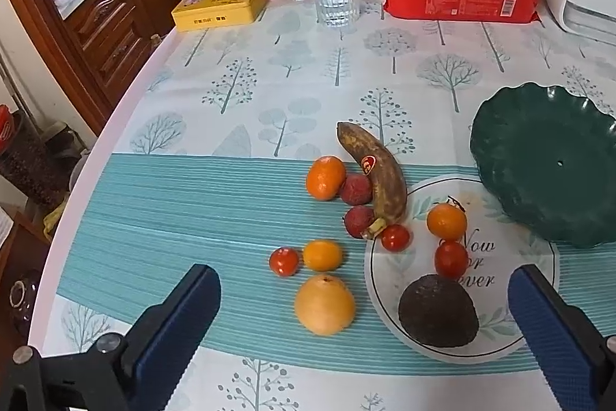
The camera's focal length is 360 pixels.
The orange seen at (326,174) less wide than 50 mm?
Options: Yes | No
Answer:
Yes
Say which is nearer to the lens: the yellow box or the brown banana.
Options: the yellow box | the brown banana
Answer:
the brown banana
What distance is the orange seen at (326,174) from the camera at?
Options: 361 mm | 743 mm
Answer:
361 mm
